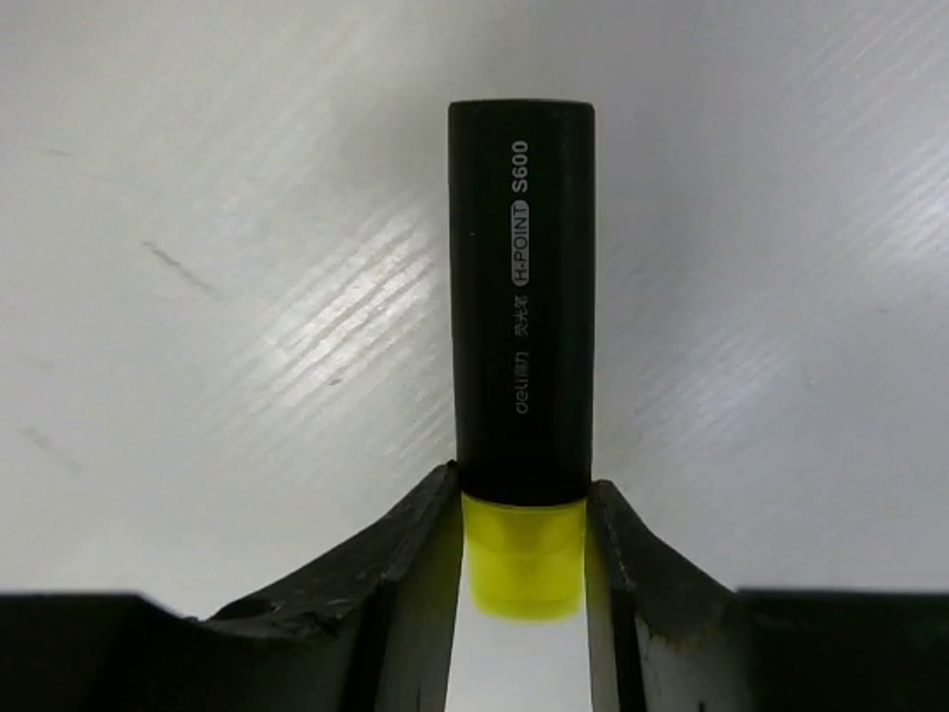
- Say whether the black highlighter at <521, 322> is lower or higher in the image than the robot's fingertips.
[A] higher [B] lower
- A
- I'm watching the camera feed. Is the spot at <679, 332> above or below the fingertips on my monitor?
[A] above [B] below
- A
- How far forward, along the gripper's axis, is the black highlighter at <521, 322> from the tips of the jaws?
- 0.8 centimeters
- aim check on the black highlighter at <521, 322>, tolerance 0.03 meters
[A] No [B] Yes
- A
